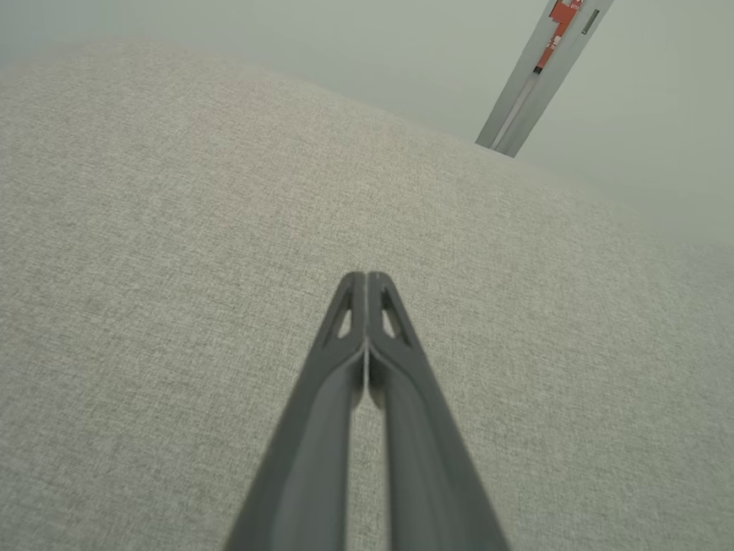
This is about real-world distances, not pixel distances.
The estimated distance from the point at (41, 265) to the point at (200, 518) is 133 mm.
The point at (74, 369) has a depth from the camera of 159 mm.
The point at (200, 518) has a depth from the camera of 142 mm.
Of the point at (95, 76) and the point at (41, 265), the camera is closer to the point at (41, 265).
